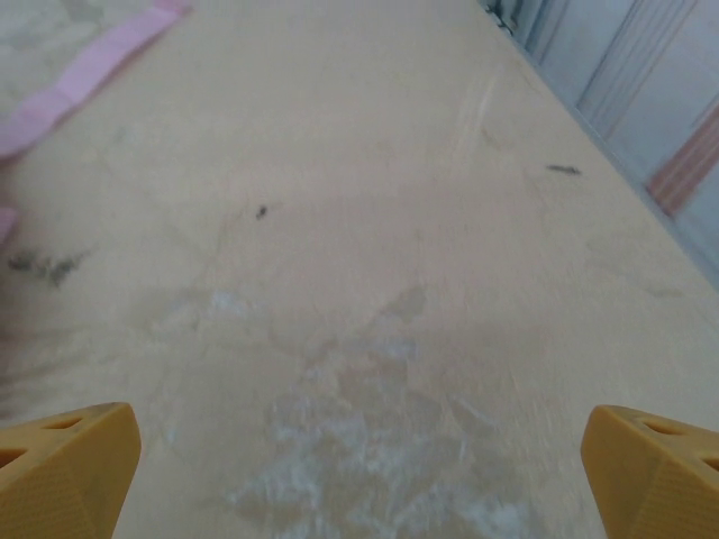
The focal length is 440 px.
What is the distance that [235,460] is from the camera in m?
0.155

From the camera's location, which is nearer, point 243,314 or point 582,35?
point 243,314

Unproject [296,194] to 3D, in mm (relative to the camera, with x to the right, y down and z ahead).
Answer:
(-35, -40, 237)

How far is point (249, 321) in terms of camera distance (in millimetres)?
189

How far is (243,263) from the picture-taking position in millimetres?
207

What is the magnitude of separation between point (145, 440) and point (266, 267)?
8.7 cm

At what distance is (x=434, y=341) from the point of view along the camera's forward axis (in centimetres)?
19.2

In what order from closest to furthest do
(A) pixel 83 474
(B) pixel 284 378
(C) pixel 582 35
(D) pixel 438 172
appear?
(A) pixel 83 474
(B) pixel 284 378
(D) pixel 438 172
(C) pixel 582 35

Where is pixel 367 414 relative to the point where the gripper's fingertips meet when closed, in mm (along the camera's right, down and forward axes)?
(1, 21, 76)

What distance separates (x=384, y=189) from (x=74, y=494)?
20.1cm

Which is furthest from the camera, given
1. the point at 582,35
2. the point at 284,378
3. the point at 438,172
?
the point at 582,35

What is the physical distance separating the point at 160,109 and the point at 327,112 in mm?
104

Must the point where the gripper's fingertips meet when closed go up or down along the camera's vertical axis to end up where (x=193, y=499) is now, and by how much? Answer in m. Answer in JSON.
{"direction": "down", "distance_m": 0.042}

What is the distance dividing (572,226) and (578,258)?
0.024 meters

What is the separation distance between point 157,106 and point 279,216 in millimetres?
122

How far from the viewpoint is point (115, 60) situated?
0.977ft

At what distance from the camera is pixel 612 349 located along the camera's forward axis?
0.198 metres

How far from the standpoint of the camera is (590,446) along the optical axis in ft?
0.305

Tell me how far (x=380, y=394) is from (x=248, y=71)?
245 millimetres

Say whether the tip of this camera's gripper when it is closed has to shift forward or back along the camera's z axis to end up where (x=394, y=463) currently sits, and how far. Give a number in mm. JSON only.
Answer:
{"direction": "forward", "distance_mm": 66}

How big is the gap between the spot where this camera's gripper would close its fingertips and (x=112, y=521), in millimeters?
54

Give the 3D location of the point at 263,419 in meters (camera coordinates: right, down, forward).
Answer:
(-0.037, 0.057, 0.164)

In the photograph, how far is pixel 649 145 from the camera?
0.317m

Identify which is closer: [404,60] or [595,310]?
[595,310]

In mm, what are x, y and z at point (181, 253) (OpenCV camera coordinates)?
(-85, -7, 207)

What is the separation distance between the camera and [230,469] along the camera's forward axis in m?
0.153
